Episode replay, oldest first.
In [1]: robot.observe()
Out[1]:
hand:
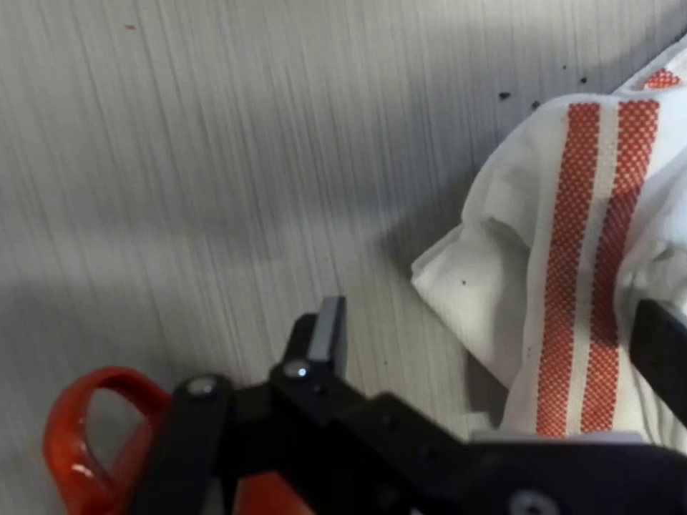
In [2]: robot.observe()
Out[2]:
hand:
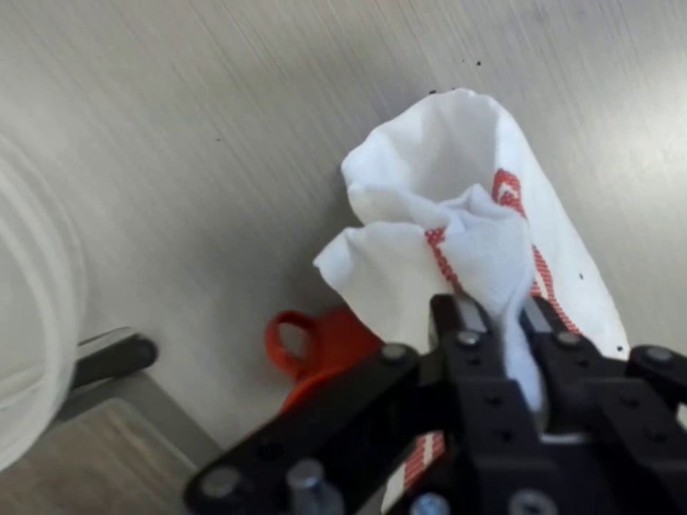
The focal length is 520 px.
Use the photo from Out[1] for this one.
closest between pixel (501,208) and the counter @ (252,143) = pixel (501,208)
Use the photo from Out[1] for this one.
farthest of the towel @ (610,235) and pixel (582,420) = pixel (582,420)
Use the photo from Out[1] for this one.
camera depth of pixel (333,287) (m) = 0.202
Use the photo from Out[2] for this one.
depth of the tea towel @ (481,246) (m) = 0.150
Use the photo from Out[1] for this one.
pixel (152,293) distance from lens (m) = 0.202
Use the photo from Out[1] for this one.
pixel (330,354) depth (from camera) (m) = 0.127
